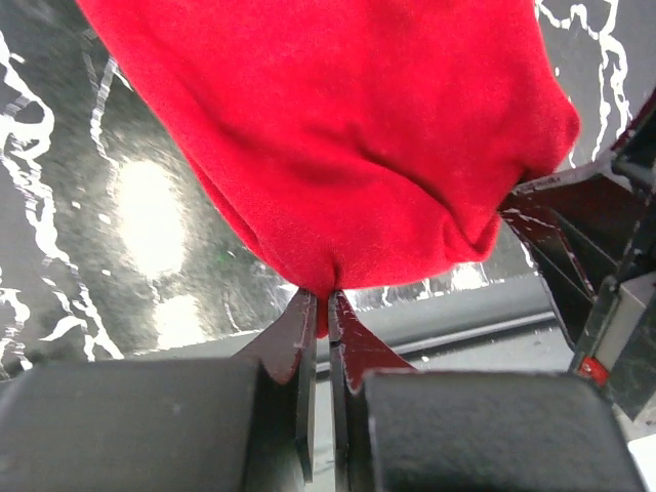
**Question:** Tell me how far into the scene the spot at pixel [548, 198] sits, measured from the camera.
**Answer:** about 5.7 inches

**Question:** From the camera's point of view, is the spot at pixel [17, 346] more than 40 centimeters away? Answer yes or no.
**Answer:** no

